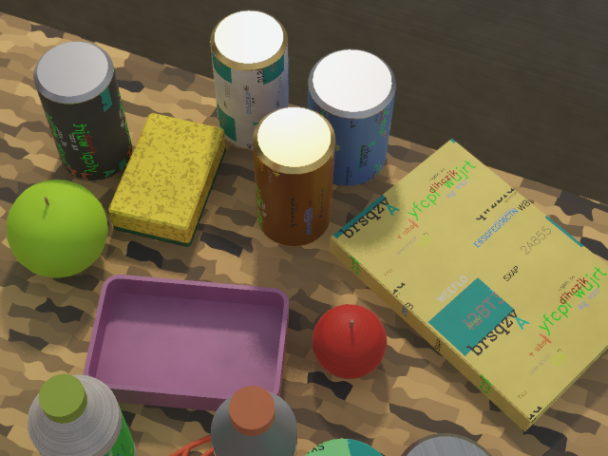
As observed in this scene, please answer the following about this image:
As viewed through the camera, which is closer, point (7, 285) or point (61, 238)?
point (61, 238)

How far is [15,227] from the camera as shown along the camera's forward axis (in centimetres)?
80.9

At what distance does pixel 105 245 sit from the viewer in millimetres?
876

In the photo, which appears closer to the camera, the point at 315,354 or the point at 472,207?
the point at 315,354

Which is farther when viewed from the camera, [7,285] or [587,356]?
[7,285]

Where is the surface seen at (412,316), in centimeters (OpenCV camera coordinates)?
(9.0, 7.4, 82.5)

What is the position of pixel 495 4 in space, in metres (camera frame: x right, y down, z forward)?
(0.238, -0.278, 1.238)

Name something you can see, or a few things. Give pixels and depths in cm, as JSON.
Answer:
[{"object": "sponge", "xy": [168, 180], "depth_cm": 87.4}, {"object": "bottle", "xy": [254, 425], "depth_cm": 64.4}]

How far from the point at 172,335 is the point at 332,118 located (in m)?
0.22

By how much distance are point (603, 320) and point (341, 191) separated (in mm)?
255

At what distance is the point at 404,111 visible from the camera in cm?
147.9

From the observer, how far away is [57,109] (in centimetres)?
81.9

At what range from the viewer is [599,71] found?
1.26 meters

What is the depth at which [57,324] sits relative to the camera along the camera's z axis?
837 millimetres

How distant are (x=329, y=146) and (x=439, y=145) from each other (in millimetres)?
756

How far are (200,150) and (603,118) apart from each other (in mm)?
667

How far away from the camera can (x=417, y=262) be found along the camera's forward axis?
84.4 centimetres

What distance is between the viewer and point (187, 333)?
32.70 inches
